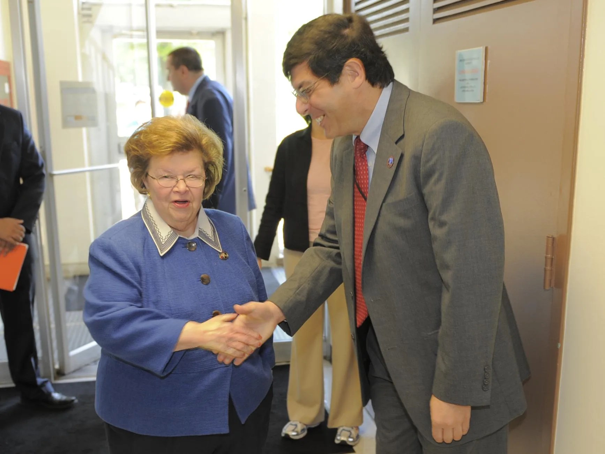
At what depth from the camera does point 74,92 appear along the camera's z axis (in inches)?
139

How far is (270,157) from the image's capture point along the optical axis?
173 inches

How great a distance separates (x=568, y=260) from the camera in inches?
63.8

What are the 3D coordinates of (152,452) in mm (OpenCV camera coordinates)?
(-369, 558, 1461)

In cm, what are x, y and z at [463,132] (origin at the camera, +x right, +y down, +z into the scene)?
(35, -21, 129)

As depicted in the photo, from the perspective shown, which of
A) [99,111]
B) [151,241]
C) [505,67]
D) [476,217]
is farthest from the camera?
[99,111]

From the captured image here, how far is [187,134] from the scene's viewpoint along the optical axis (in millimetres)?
1556

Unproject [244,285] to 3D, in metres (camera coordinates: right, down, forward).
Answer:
(-0.16, 0.16, 1.59)

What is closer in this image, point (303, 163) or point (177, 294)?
point (177, 294)

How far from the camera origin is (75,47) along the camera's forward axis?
3.52 metres

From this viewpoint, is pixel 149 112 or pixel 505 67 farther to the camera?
pixel 149 112

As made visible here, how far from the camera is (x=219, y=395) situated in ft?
4.83

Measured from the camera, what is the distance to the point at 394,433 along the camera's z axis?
1675mm

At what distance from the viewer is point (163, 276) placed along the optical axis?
58.0 inches

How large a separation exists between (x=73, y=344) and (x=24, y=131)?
1433 millimetres

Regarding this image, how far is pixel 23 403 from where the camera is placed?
330 cm

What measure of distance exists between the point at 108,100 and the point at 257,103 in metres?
0.92

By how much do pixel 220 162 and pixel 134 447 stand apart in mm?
787

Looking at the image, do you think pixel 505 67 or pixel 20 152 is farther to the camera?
pixel 20 152

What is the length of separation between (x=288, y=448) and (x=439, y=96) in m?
1.74

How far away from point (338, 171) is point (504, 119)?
0.59 meters

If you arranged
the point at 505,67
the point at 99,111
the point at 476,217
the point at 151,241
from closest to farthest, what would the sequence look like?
1. the point at 476,217
2. the point at 151,241
3. the point at 505,67
4. the point at 99,111

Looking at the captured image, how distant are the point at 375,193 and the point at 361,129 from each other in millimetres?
207
